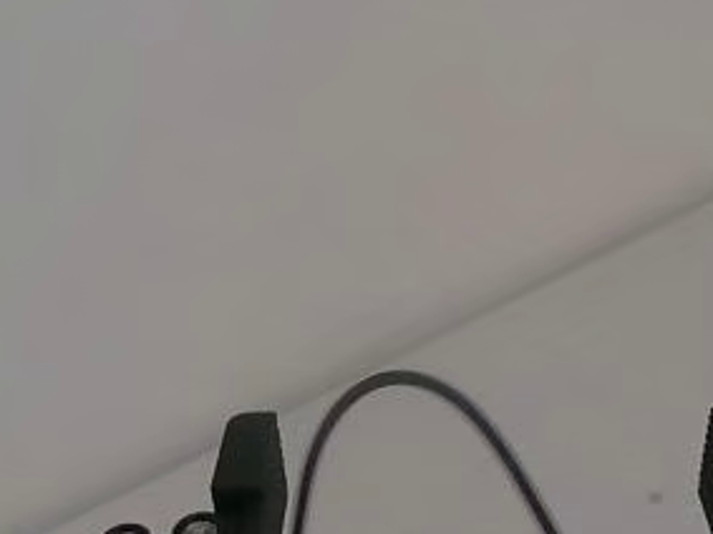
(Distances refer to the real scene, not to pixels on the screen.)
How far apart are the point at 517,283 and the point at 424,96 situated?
0.106m

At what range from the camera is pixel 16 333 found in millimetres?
407

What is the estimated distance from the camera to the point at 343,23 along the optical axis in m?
0.421

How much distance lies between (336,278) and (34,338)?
12.9 cm

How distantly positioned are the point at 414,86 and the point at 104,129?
0.134 m

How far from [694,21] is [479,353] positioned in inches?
8.66

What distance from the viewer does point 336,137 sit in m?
0.435

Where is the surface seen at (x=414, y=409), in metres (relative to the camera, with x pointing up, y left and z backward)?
(-0.057, -0.024, -0.393)

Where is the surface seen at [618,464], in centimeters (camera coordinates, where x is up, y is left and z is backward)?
(-6.8, -9.1, -33.4)

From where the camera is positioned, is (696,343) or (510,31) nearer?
(696,343)

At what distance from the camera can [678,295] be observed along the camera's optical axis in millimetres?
411

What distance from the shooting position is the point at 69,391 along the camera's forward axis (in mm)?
424

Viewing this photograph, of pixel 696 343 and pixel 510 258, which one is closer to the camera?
pixel 696 343

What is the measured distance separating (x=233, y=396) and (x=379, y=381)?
7.4 centimetres

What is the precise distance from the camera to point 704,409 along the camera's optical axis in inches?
13.62

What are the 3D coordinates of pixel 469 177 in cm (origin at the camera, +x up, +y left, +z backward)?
(4.2, -5.4, -46.8)

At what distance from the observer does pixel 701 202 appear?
53.3 centimetres

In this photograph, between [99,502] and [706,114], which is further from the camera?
[706,114]

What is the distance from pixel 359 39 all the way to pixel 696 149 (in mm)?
210

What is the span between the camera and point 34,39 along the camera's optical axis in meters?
0.376

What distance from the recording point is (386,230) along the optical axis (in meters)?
0.457
